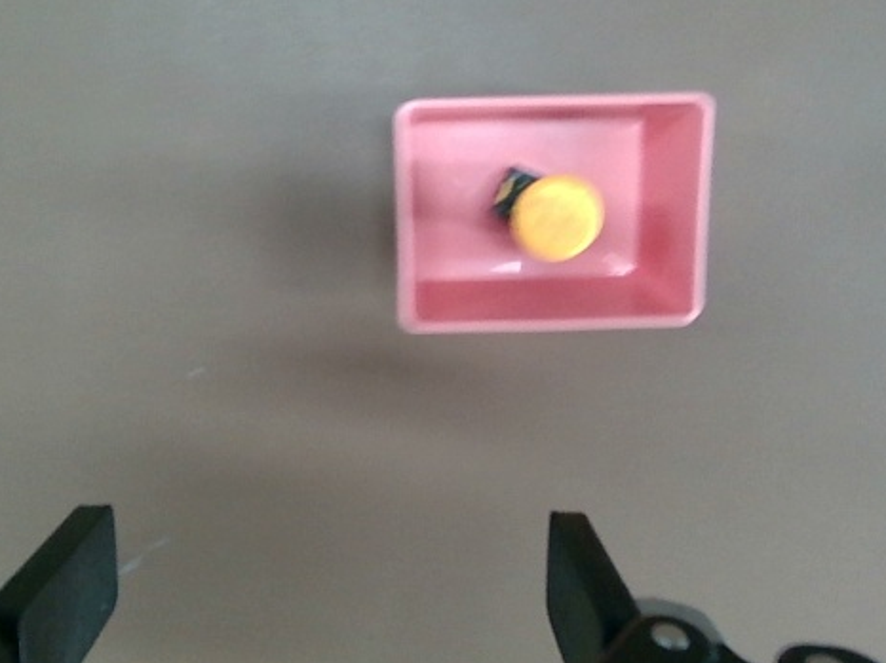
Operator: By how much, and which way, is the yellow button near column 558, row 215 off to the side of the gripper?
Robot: Right 0.090 m
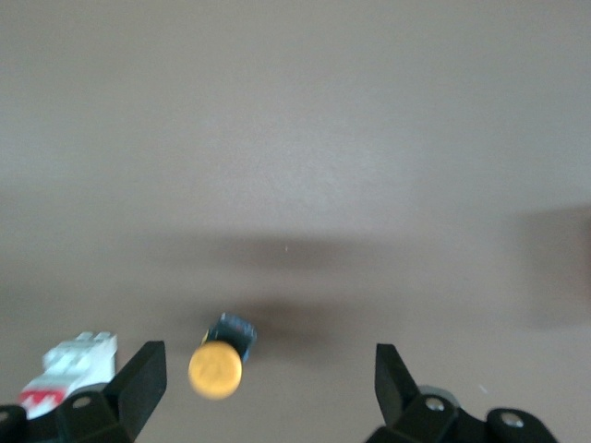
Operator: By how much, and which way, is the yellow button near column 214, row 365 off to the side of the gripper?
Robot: Left 0.049 m
